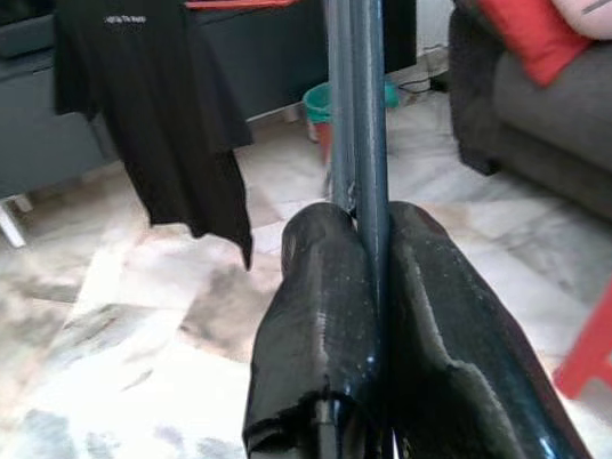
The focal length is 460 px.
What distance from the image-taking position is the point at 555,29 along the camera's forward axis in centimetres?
100.3

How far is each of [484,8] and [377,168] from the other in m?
1.196

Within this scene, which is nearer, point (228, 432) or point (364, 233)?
point (364, 233)

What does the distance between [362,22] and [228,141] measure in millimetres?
821

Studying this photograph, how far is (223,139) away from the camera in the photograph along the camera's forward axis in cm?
87.4

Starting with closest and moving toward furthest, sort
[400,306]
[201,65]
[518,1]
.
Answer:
1. [400,306]
2. [201,65]
3. [518,1]

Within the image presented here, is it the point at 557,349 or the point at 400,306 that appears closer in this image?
the point at 400,306

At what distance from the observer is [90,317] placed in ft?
3.940

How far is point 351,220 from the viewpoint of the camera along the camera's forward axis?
85 mm

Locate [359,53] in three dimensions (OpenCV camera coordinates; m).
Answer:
(0.010, -0.032, 0.086)

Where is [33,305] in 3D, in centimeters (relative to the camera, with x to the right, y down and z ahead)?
(-76.6, 21.3, 128.1)

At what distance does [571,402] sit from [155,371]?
0.826m

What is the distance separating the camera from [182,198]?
3.688 feet

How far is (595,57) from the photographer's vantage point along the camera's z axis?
0.989 m

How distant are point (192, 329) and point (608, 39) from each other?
3.604 ft

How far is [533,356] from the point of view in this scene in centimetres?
6.2

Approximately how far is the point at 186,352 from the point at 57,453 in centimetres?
31.4

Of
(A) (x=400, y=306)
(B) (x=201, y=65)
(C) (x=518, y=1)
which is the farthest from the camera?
(C) (x=518, y=1)

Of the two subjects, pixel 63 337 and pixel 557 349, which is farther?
pixel 63 337

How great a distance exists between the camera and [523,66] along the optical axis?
109.1cm

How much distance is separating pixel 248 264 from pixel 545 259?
713 mm

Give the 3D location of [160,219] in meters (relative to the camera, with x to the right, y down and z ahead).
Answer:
(-0.386, -0.027, 1.224)

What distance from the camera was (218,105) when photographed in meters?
0.840
